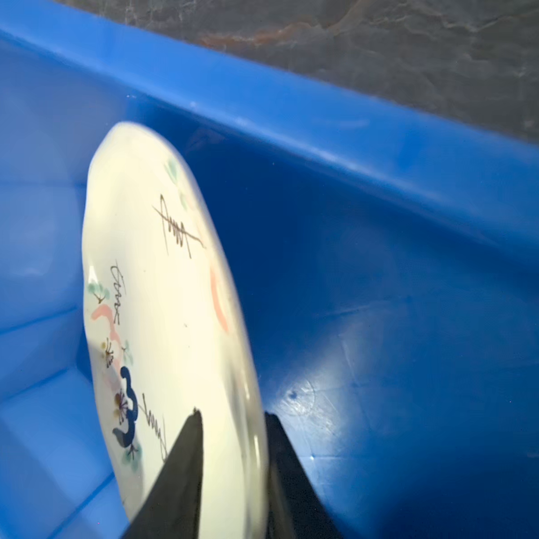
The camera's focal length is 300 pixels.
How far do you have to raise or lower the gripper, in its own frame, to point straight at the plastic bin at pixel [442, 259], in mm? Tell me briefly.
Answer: Shift 30 millimeters up.
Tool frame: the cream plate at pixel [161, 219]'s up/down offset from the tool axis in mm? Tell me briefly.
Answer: I'd say 48 millimeters up.
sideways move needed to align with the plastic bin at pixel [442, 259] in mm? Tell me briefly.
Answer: About 90 millimeters to the right.
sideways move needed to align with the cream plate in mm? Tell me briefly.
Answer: Probably 25 millimeters to the left.
